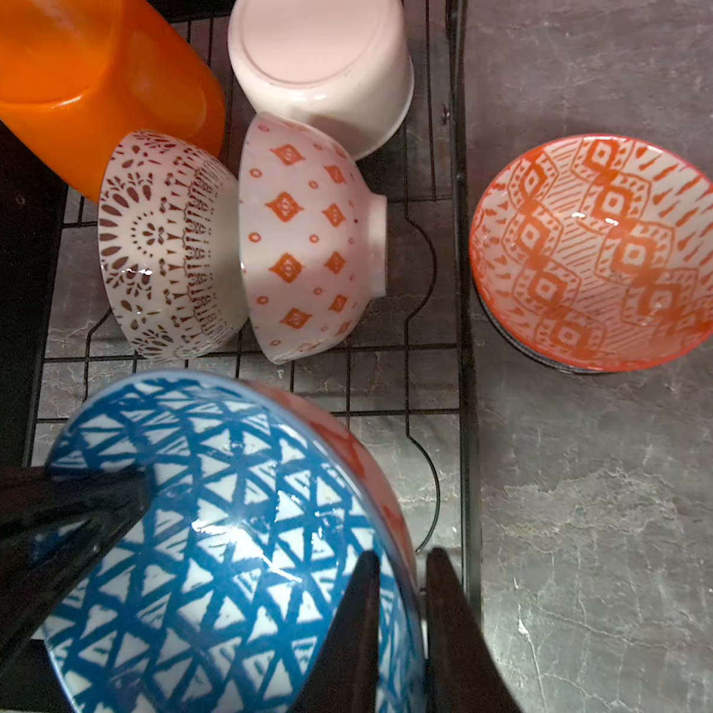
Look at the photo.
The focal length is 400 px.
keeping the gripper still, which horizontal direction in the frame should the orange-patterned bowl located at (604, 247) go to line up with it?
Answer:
left
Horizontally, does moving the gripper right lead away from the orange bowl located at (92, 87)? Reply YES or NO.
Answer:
YES
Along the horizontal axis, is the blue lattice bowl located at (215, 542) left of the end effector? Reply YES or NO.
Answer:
YES
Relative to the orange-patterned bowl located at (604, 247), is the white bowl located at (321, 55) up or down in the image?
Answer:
up
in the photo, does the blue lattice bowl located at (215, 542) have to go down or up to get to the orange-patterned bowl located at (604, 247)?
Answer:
up
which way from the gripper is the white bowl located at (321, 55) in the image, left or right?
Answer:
left
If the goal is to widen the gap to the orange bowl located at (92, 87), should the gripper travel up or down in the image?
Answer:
down
